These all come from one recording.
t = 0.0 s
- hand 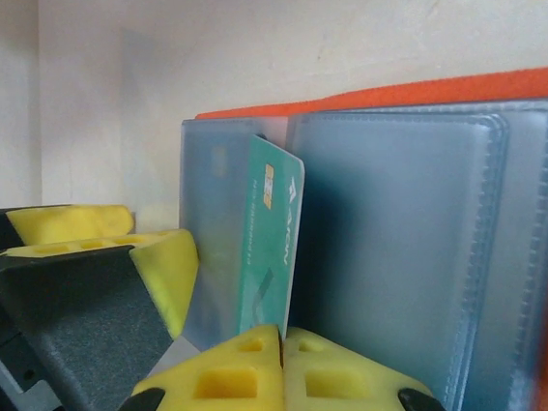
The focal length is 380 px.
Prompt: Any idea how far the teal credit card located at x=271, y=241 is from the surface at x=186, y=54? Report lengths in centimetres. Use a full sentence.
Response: Between the teal credit card located at x=271, y=241 and the surface at x=186, y=54, the distance is 11.9 centimeters.

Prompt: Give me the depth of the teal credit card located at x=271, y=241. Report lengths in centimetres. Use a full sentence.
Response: The image puts the teal credit card located at x=271, y=241 at a depth of 9.9 centimeters.

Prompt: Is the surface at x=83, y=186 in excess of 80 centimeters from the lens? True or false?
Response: false

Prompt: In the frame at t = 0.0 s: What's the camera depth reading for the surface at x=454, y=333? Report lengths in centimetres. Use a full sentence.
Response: Along the camera's viewing axis, the surface at x=454, y=333 is 7.2 centimeters out.

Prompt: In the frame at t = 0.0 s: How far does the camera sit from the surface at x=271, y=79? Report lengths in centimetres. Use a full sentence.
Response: Seen from the camera, the surface at x=271, y=79 lies at a depth of 12.8 centimeters.

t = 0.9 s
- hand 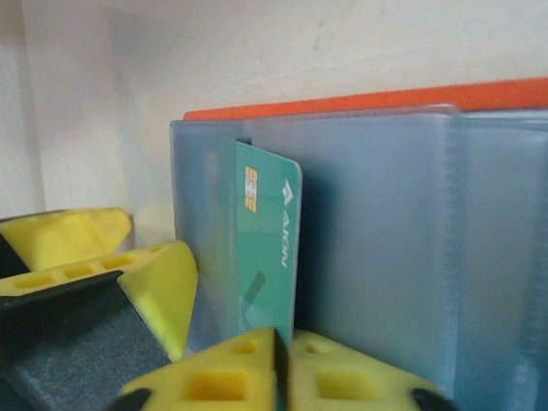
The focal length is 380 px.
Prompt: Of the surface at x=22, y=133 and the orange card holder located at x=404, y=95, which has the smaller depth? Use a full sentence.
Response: When the surface at x=22, y=133 and the orange card holder located at x=404, y=95 are compared by distance to the camera, the closer is the orange card holder located at x=404, y=95.

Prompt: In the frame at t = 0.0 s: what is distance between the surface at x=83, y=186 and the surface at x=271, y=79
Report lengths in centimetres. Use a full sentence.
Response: The Euclidean distance from the surface at x=83, y=186 to the surface at x=271, y=79 measures 27.9 centimeters.

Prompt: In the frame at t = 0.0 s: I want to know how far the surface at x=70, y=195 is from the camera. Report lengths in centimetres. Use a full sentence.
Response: In camera coordinates, the surface at x=70, y=195 has a depth of 39.4 centimeters.

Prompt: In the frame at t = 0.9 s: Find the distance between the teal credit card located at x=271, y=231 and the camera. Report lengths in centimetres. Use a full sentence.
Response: By my estimate, the teal credit card located at x=271, y=231 is 9.2 centimeters from the camera.

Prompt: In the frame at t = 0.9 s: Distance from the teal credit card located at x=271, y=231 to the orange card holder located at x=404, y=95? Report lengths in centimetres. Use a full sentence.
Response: The orange card holder located at x=404, y=95 and the teal credit card located at x=271, y=231 sit about 4.2 centimeters from each other.

